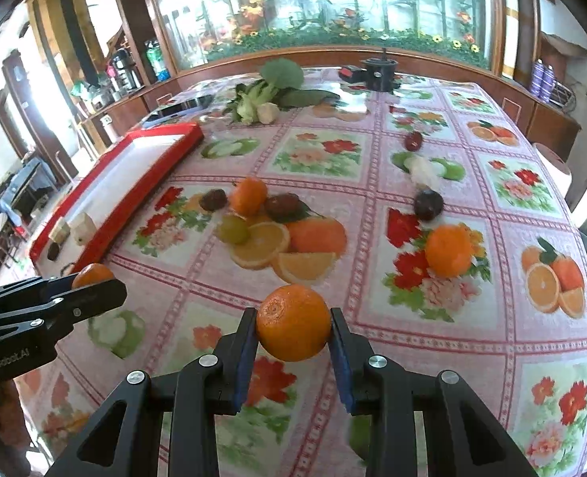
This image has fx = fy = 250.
In camera coordinates, the green grape located at column 234, row 230 has a depth of 0.19 metres.
From where the picture was taken, the surface at column 108, row 124 is about 1.07 metres away.
From the camera's viewpoint, the farther of the surface at column 132, row 239 and the surface at column 379, row 81 is the surface at column 379, row 81.
Of the surface at column 259, row 90 and the surface at column 420, row 396, the one with the larger depth is the surface at column 259, row 90.
The green grape located at column 234, row 230 and the black pot located at column 380, row 71 sit about 0.40 metres from each other.
The black pot located at column 380, row 71 sits 0.35 metres from the camera.
Seen from the camera, the surface at column 379, row 273 lies at a depth of 0.16 metres.
